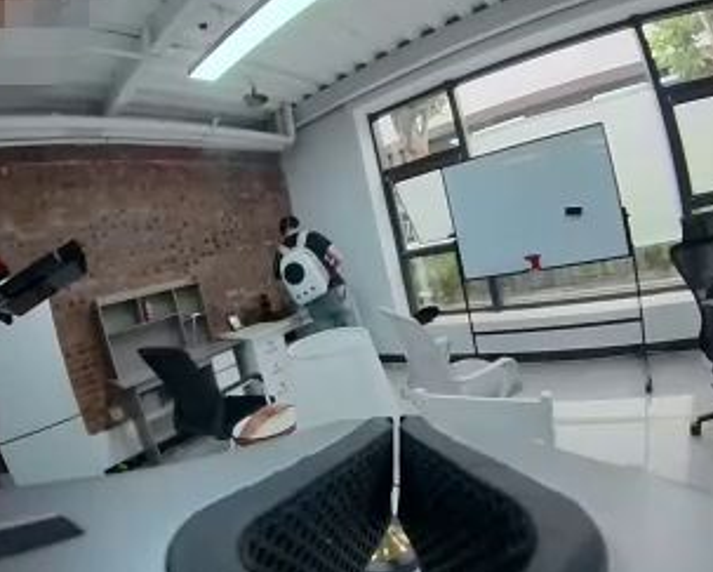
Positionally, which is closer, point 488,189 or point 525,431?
point 525,431

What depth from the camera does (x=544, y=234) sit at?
7.165 feet

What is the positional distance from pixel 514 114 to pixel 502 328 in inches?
72.71

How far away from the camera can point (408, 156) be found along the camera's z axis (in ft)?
10.98

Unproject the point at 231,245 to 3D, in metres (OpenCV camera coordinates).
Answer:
(-1.239, -0.381, 3.431)

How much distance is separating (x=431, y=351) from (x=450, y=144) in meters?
2.33

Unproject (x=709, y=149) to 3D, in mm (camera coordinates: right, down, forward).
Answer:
(2581, -947, 1755)

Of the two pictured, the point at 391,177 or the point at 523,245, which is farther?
the point at 391,177

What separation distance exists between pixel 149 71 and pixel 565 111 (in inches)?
123.26

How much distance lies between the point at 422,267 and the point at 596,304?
5.607 feet

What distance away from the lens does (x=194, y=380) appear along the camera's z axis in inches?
74.21

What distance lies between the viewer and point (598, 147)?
1834mm

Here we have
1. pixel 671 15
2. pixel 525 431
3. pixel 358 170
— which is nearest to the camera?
pixel 525 431

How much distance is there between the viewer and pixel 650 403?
165.3 centimetres

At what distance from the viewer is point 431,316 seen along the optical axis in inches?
134.84

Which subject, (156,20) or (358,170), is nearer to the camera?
(156,20)

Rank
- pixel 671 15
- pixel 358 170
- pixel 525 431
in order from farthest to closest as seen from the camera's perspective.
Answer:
pixel 358 170, pixel 671 15, pixel 525 431

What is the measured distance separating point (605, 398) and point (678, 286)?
1225mm

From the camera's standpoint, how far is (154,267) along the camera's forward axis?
2.80 metres

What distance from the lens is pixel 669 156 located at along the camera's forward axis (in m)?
1.98

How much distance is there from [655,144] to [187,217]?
3.99m

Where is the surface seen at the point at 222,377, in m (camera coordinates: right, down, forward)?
(-1.088, 0.752, 2.808)

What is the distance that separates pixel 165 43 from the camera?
168.6 cm
